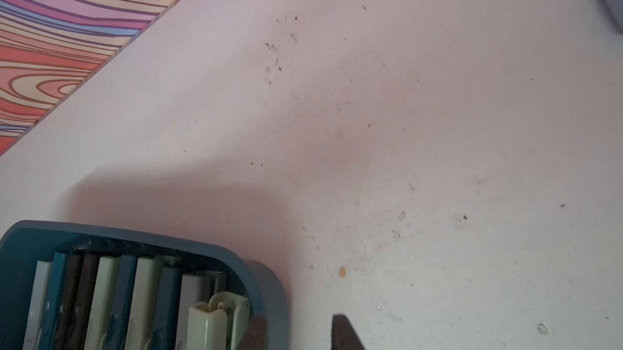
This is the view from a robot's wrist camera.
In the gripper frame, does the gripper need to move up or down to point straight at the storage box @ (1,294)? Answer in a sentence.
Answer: Move down.
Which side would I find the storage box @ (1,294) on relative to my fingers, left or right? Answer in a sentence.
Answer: That's left.
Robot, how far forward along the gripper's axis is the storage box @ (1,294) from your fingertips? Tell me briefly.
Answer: Estimated 6.4in.
